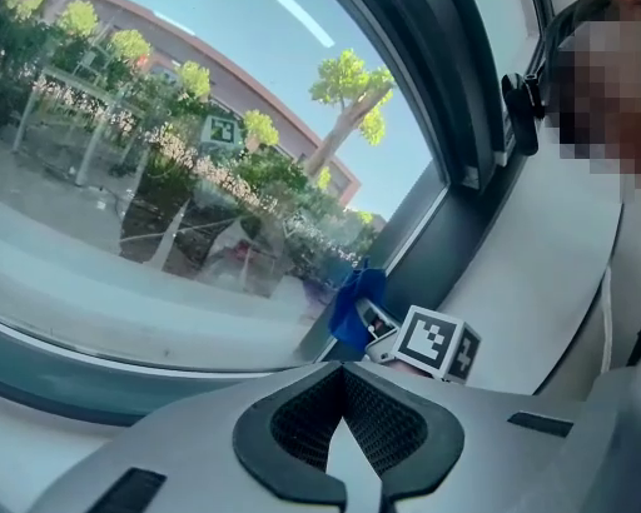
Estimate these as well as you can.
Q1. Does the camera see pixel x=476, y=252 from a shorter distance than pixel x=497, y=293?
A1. nope

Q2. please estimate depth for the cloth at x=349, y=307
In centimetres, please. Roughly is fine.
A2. 32cm

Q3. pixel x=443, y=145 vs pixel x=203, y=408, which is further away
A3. pixel x=443, y=145

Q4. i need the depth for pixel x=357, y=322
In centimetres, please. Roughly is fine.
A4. 30cm

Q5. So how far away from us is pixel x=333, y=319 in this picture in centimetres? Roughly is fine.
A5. 32cm

